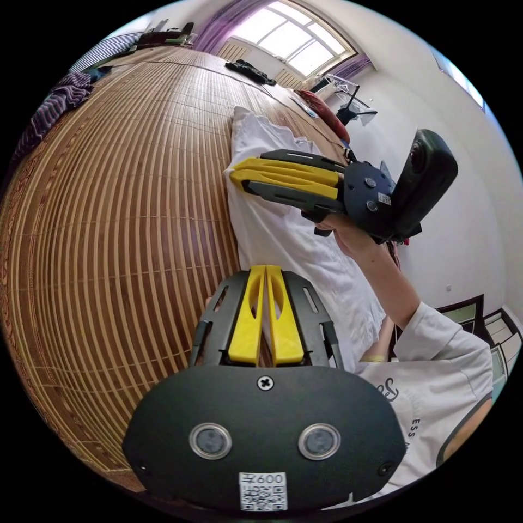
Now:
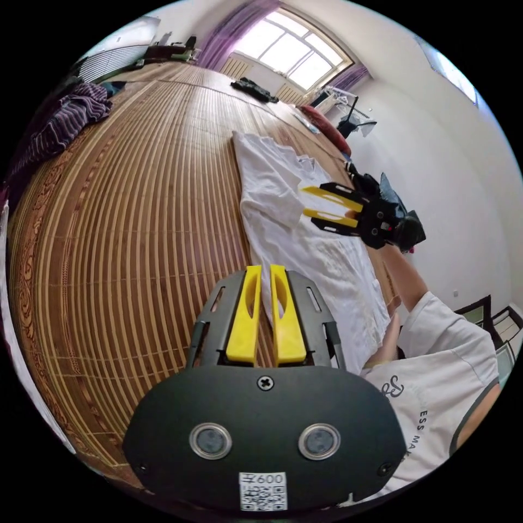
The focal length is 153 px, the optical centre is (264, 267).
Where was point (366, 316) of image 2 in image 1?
[364, 311]
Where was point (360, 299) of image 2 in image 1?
[359, 293]
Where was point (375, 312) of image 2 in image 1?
[372, 306]
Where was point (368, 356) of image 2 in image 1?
[363, 352]
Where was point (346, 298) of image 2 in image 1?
[345, 293]
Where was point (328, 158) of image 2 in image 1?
[327, 142]
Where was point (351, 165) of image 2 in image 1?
[350, 151]
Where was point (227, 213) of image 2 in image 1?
[209, 195]
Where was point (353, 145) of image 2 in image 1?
[352, 133]
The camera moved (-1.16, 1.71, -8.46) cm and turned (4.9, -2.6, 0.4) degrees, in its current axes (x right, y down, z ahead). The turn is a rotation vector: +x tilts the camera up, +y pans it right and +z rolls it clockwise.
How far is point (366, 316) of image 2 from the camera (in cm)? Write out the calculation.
Same point in image 1: (364, 311)
Lens distortion: too large to triangulate
Estimated depth ≈ 80.7 cm
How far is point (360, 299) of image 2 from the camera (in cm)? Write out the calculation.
Same point in image 1: (359, 293)
Lens distortion: too large to triangulate
Estimated depth ≈ 81.6 cm
